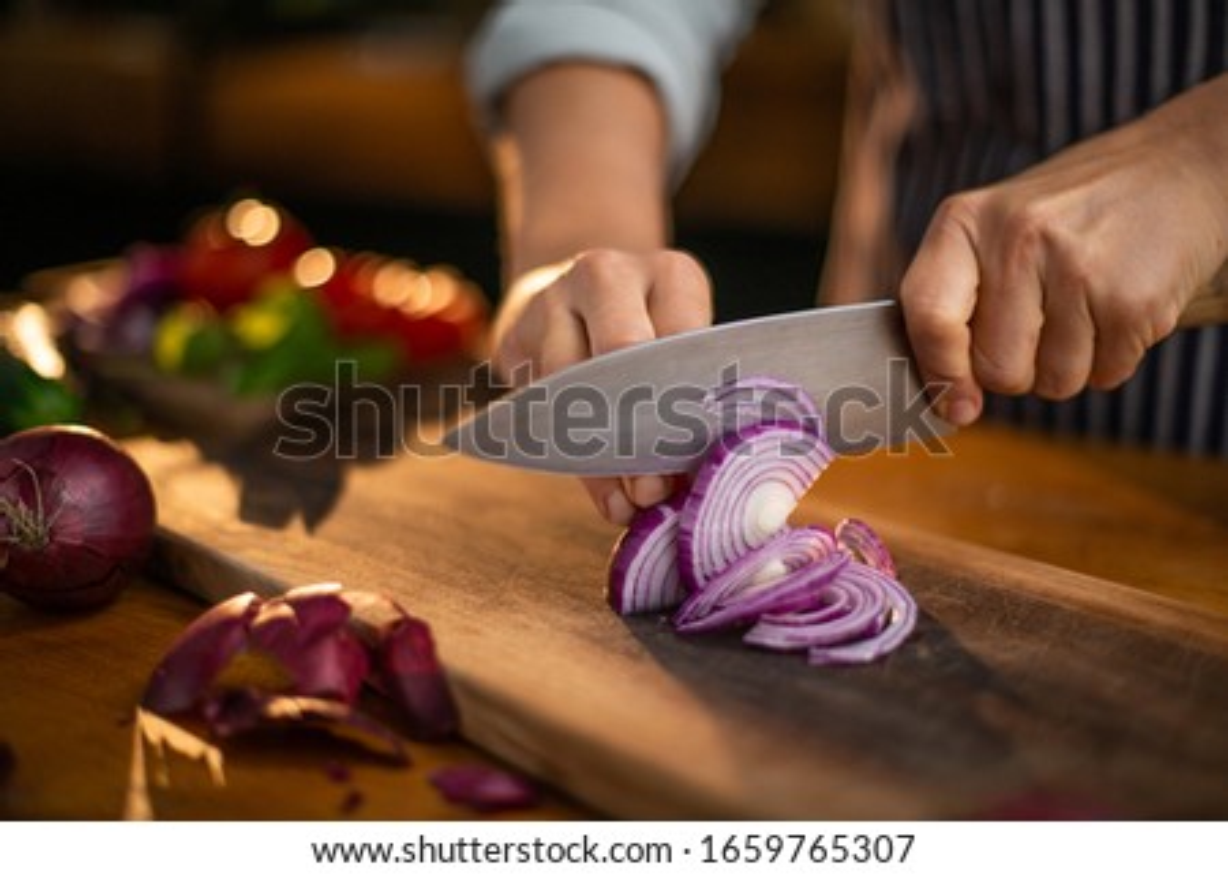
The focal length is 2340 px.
<question>For a 15 cm opening, is the sliced red onion at pixel (762, 544) narrow enough?</question>
<answer>Yes</answer>
<question>Could you tell me the width of the chef's knife at pixel (680, 383)? Tell me briefly.</question>
<answer>4.9 cm or so.</answer>
<question>How far is the dry onion peel at pixel (312, 656) to the chef's knife at pixel (680, 383)? Answer in a sentence.</question>
<answer>It's about 18.7 cm.</answer>
<question>What's the depth to the chef's knife at pixel (680, 383)? Answer in a sentence.</question>
<answer>That's 90.9 cm.</answer>
